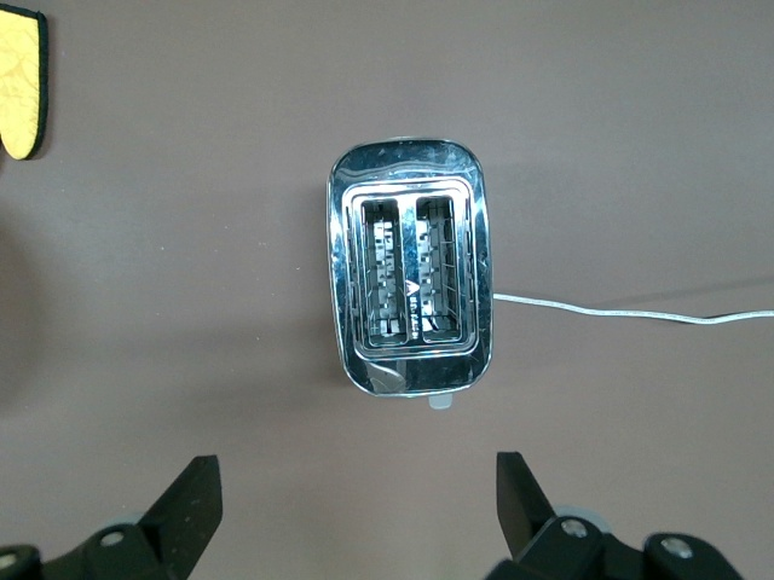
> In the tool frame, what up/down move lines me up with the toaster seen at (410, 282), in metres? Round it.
Up: 0.04 m
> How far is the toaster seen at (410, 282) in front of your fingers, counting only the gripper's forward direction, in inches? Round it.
Around 11 in
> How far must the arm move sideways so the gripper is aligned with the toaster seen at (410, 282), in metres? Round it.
Right: 0.03 m
